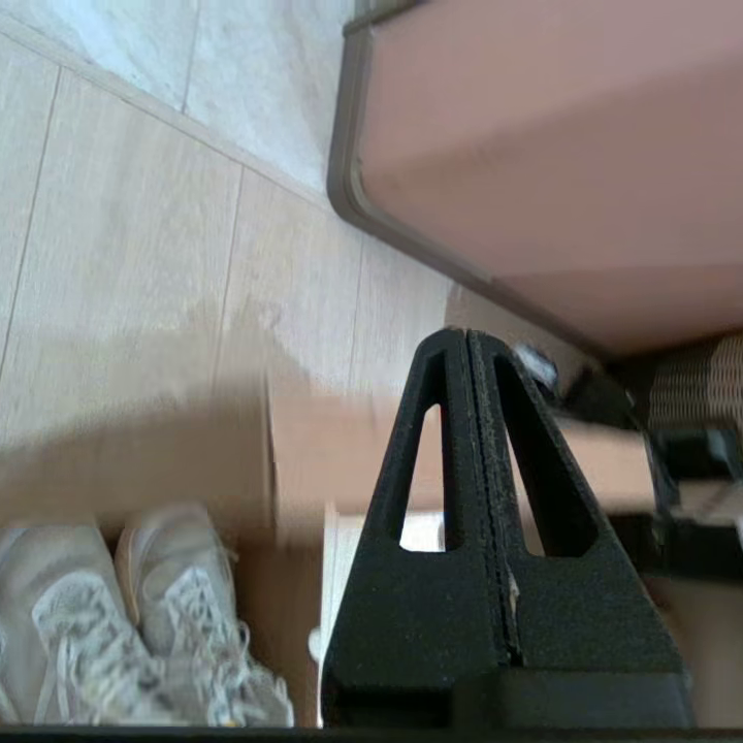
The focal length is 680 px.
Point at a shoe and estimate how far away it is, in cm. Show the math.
Position in the image: (173, 560)
Opposite edges: (149, 650), (235, 613)
Span in pixels = √((235 − 149)² + (650 − 613)²) = 94 px
Real span ≈ 7.5 cm
Depth = focal length × real span ÷ span in pixels = 680 × 7.5 ÷ 94 = 54.3 cm
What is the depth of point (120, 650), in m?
0.49
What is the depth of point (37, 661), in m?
0.47
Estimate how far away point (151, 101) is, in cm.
70.3
